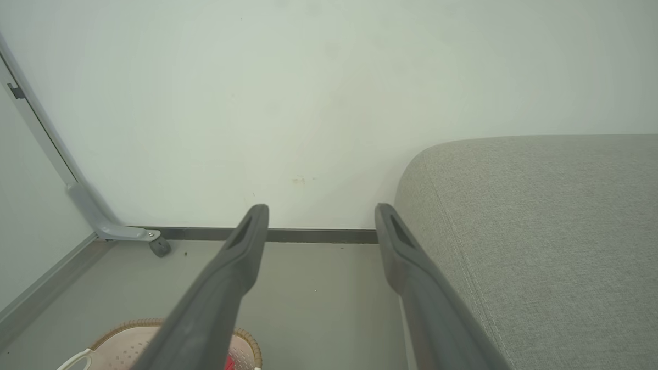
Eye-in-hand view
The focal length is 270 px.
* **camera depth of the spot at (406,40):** 480 mm
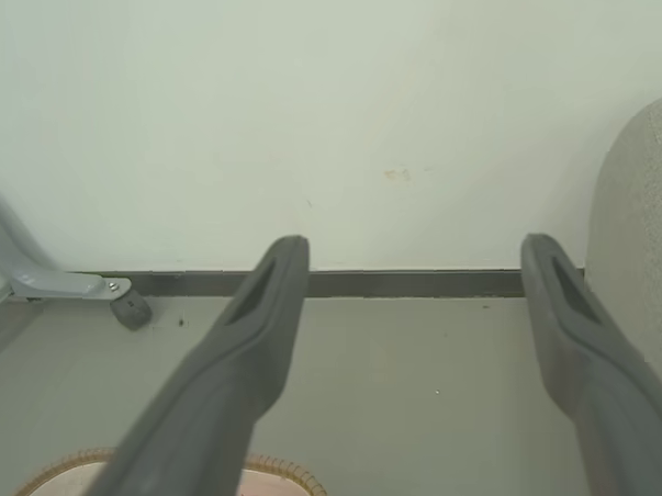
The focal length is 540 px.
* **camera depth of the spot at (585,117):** 540 mm
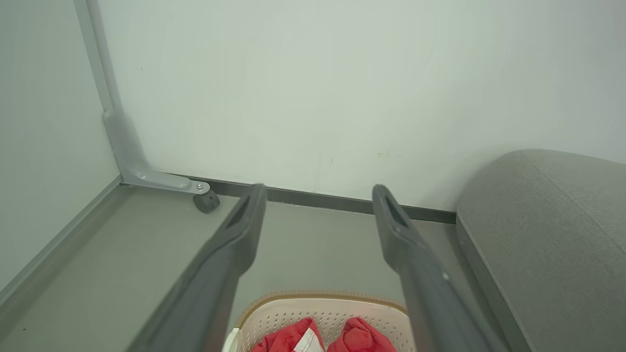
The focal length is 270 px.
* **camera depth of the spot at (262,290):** 556 mm
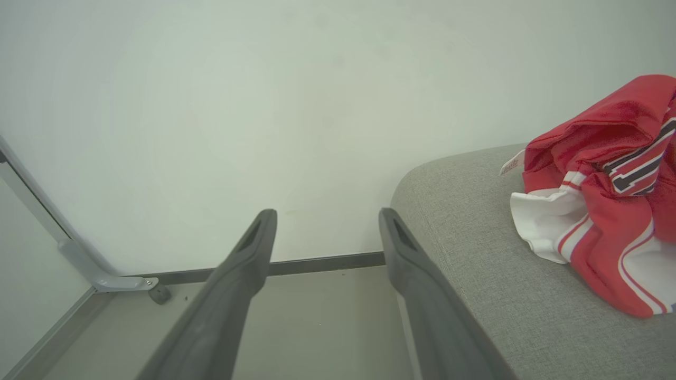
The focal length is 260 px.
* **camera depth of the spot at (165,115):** 506 mm
